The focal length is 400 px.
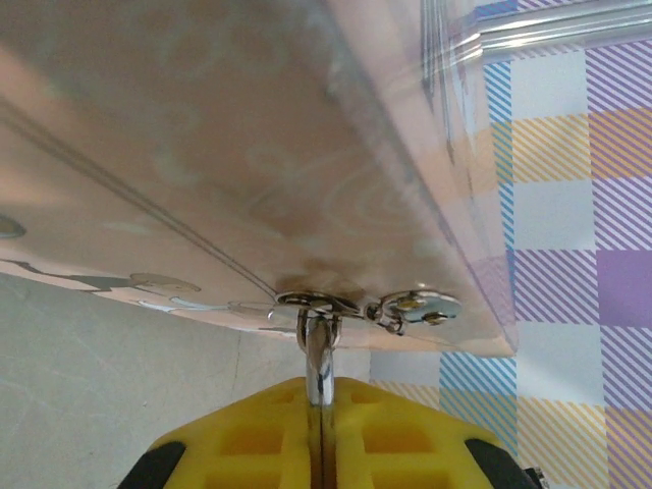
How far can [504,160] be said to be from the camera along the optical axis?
528 mm

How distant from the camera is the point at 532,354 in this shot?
471mm

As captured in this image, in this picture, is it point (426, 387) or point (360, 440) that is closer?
point (360, 440)

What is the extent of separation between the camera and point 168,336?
157mm

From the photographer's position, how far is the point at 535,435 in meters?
0.45

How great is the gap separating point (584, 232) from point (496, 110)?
0.646 feet

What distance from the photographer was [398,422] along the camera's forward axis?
0.07 m

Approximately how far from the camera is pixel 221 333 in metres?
0.19

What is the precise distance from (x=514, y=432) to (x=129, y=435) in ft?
1.51

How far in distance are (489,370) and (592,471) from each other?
139mm

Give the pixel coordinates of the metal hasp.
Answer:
[316, 302]

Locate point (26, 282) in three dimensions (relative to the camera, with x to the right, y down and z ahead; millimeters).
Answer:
(-79, 10, 106)

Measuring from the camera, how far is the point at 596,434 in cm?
43.3

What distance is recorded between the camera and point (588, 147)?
494 millimetres

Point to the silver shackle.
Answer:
[320, 357]

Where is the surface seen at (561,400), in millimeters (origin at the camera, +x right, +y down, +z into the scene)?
(275, 176, 451)

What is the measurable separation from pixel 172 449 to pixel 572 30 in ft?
2.11

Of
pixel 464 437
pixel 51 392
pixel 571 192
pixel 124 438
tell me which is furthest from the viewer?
pixel 571 192

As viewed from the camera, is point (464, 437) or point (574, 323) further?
point (574, 323)
